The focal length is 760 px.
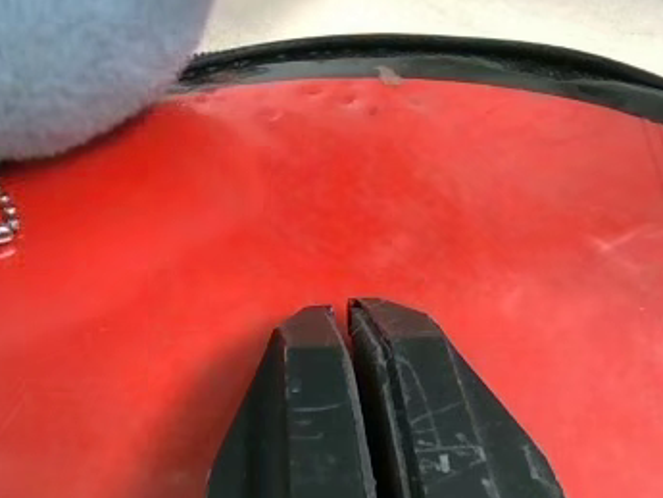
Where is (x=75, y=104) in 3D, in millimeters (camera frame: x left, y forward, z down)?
(41, 118, -23)

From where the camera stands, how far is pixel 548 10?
0.201 meters

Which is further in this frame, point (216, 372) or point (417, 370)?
point (216, 372)

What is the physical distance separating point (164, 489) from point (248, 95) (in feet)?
0.253

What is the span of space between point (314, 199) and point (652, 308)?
0.179 feet

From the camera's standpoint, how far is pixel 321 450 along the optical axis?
0.066 meters

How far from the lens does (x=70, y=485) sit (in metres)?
0.094

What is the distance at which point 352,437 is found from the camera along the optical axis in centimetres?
6.8

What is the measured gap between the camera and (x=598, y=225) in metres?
0.125

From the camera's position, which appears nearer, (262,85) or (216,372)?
(216,372)

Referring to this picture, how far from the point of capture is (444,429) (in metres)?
0.069

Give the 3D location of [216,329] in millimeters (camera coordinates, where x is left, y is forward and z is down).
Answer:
(17, 110, 12)

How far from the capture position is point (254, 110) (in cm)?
14.0

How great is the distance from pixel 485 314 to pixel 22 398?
0.068 m

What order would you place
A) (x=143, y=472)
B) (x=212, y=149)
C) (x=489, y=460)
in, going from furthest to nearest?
(x=212, y=149), (x=143, y=472), (x=489, y=460)

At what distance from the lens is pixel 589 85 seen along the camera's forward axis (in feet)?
0.481

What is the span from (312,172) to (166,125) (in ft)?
0.094

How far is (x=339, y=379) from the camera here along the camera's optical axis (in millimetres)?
75

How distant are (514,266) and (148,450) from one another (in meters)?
0.061

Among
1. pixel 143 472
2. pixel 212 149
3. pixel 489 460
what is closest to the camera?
pixel 489 460

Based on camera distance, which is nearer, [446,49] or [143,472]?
[143,472]

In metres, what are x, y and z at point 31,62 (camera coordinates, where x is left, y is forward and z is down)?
(0.045, 0.109, -0.028)
